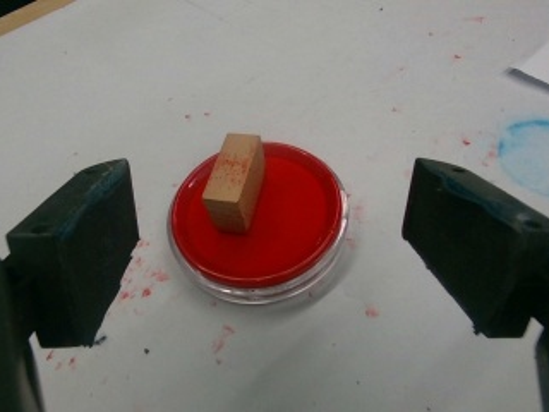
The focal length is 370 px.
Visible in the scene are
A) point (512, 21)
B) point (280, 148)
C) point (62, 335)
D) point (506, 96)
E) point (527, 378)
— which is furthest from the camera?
point (512, 21)

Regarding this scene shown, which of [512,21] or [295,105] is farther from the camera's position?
[512,21]

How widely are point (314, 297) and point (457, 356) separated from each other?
0.054 m

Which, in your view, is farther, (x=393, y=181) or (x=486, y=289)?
(x=393, y=181)

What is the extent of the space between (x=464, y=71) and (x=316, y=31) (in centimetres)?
10.1

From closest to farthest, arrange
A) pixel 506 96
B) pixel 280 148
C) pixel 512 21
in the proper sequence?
pixel 280 148 < pixel 506 96 < pixel 512 21

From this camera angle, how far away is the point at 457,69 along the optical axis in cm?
22.5

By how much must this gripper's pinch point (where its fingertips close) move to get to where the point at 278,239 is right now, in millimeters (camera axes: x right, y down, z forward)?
(3, 18, 47)

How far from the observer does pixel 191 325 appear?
0.494ft

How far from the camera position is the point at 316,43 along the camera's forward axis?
25.5cm

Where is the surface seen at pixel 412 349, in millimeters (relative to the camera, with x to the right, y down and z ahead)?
(50, 52, 138)

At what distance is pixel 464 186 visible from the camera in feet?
0.290

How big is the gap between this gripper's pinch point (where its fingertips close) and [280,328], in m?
0.066

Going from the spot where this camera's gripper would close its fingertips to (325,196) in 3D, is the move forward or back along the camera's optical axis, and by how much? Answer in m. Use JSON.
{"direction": "forward", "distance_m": 0.057}

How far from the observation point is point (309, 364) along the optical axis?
0.454 ft

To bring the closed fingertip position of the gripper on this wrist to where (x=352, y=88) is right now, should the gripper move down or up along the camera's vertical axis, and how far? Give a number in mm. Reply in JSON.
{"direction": "up", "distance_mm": 66}

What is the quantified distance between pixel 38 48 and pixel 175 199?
0.235m

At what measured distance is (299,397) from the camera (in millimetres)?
132

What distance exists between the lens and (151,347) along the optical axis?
14.6cm

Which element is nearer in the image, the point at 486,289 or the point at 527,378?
the point at 486,289

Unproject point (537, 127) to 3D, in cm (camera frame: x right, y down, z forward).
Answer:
(13.2, -3.9, 19.3)

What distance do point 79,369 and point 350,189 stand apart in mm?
141

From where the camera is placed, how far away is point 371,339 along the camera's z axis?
142mm

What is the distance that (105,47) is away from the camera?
285 millimetres

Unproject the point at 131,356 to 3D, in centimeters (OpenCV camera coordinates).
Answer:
(-5.7, 6.0, 14.5)

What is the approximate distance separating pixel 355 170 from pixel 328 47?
0.357ft

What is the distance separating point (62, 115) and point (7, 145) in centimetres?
3.9
